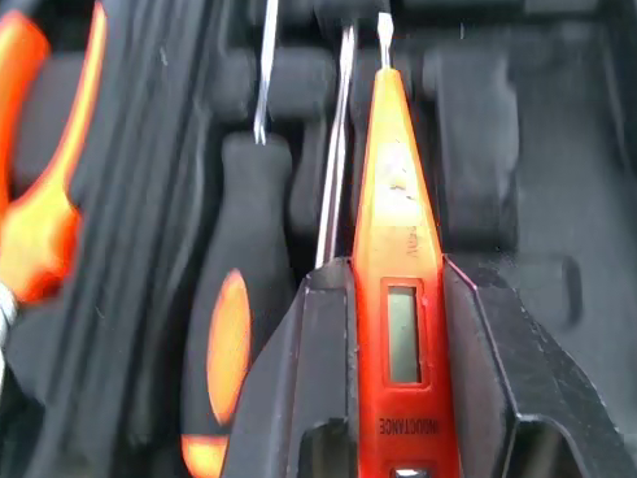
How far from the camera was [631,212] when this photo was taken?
12.0cm

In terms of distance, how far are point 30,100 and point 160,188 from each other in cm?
6.3

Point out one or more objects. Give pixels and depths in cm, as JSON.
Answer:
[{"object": "slim orange tester pen", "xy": [395, 324], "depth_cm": 8.4}, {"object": "screwdriver", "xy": [226, 324], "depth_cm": 11.4}, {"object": "orange-handled pliers", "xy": [36, 238], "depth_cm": 12.9}]

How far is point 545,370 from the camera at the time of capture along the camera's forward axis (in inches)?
2.44

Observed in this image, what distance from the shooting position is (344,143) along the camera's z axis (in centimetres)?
13.0

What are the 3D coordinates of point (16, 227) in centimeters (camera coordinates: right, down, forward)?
(-7.4, -0.3, 13.1)

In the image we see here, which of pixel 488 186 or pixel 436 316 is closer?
pixel 436 316

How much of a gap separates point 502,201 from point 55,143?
121 millimetres

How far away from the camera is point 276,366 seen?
0.221 ft

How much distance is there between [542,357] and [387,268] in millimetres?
32

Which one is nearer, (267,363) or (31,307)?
(267,363)

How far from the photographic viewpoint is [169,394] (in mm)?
116

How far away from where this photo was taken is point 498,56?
128mm

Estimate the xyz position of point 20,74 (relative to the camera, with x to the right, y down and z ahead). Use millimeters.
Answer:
(-88, -49, 158)

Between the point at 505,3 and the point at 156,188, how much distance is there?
107 millimetres

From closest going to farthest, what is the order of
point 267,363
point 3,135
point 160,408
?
point 267,363 < point 160,408 < point 3,135

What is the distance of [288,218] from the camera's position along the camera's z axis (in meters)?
0.127

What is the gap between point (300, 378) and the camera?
0.063 metres
